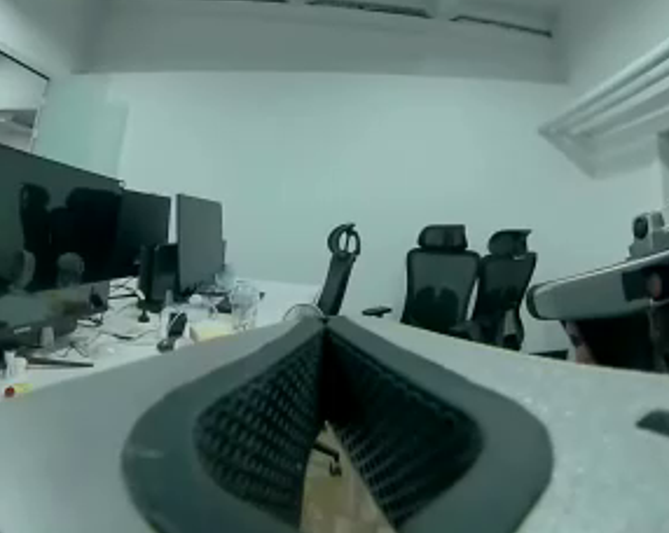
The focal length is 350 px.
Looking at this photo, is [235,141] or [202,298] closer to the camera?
[202,298]

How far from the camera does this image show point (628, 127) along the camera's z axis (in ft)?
7.42

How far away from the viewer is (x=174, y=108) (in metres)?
2.90

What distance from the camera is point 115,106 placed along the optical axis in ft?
9.45

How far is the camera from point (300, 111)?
2.84 metres

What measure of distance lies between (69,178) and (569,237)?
3.39 m

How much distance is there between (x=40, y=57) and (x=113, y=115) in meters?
1.01

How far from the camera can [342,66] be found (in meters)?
2.82

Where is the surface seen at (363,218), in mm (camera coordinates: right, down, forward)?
(238, -378, 2858)

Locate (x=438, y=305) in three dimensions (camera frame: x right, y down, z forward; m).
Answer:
(0.657, 0.261, 2.305)

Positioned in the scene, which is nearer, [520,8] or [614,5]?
[614,5]

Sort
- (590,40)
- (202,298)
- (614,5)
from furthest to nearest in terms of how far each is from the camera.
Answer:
(590,40), (614,5), (202,298)

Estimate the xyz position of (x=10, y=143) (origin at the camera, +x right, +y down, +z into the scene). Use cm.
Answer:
(-311.6, -92.7, 249.9)

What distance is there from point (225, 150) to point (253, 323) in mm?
2218

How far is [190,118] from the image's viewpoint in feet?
9.50

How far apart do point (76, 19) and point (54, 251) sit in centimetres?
390.8

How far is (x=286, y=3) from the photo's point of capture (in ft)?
9.30

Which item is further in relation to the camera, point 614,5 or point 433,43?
point 433,43

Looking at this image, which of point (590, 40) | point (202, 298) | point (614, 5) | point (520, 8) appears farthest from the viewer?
point (520, 8)

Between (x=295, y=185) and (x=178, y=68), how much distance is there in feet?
5.68

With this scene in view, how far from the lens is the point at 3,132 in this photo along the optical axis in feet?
7.81

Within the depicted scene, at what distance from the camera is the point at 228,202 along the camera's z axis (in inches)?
114.22

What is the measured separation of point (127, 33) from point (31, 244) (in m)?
3.76
